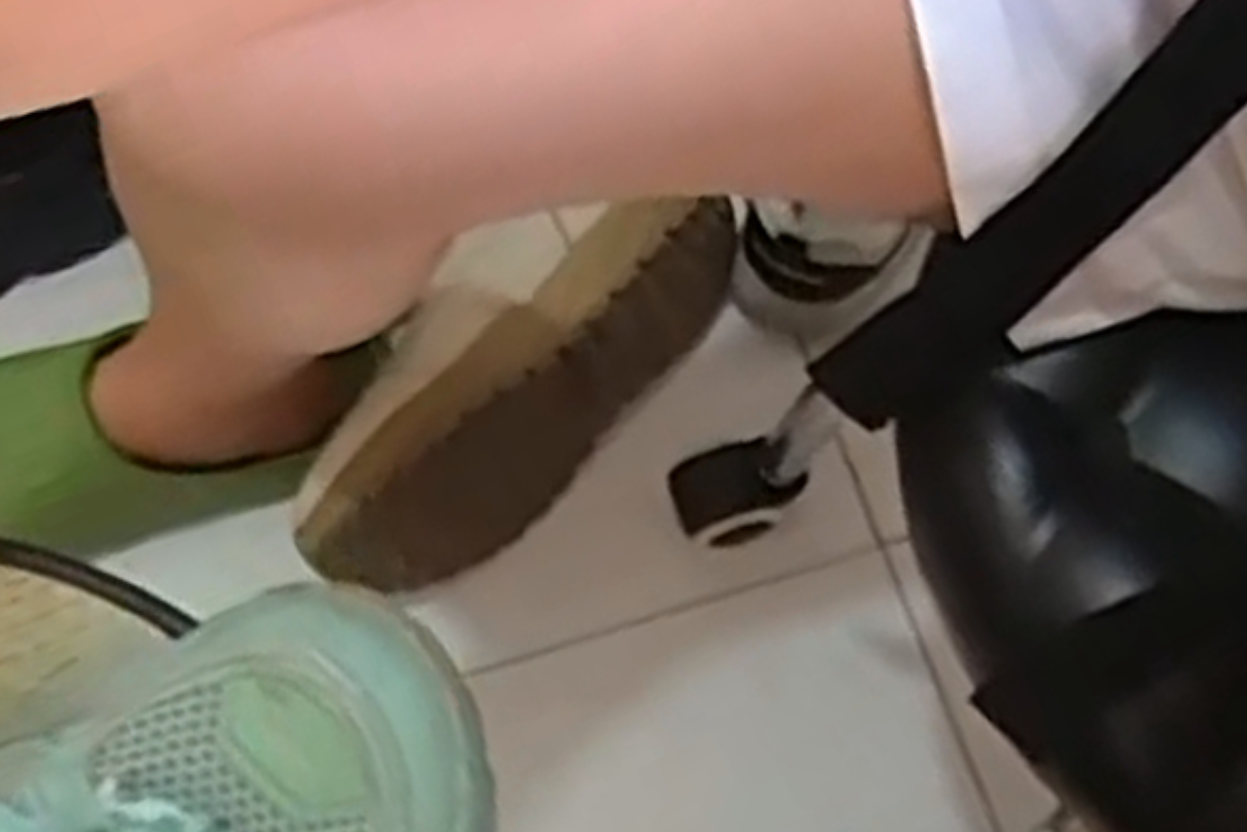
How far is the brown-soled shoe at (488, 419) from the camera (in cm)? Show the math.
Edge pixels: (672, 199), (329, 578)
True size across the line of sight ~ 24.2 cm
Apparent size = sqrt((672 - 329)**2 + (578 - 199)**2) = 511 px
Focal length ~ 1660 px
Distance = focal length * true size / apparent size = 1660 * 24.2 / 511 = 78.6 cm
